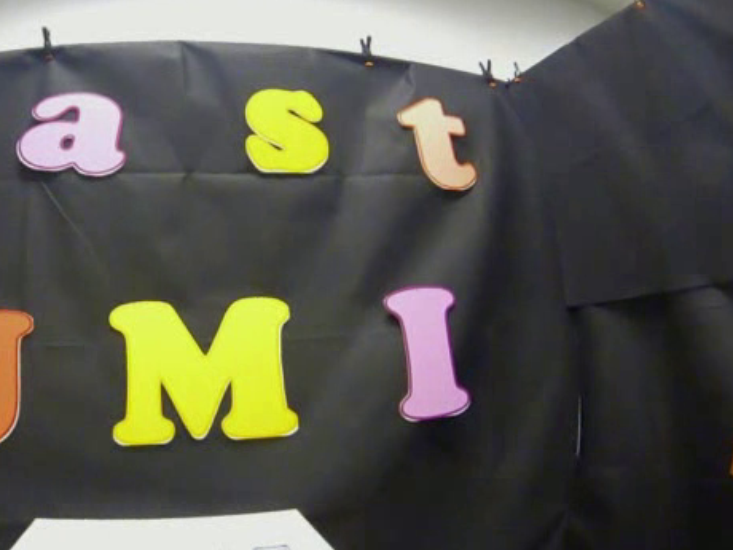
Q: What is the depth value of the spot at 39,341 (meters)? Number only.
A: 0.71
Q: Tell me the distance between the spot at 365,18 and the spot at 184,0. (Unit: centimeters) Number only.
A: 57
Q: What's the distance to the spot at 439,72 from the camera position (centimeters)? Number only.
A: 126
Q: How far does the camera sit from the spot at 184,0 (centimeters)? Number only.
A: 134
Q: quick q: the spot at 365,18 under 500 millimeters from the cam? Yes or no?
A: No.
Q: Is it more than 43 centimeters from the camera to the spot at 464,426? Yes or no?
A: Yes.
